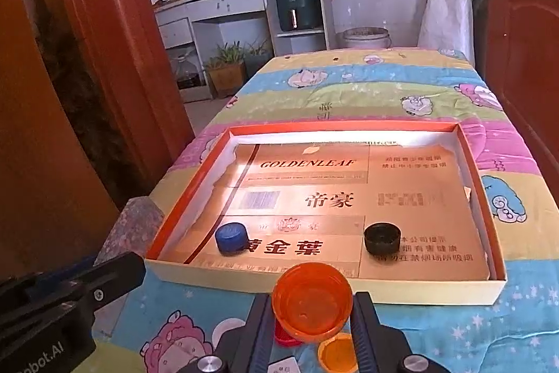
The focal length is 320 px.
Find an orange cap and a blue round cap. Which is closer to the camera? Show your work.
Orange cap: pixel (312, 296), depth ~ 12.0 cm
Blue round cap: pixel (231, 236), depth ~ 28.1 cm
Compare the depths: 12.0 < 28.1
Answer: orange cap
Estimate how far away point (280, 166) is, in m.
0.386
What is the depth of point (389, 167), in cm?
35.2
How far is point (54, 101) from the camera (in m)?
0.246
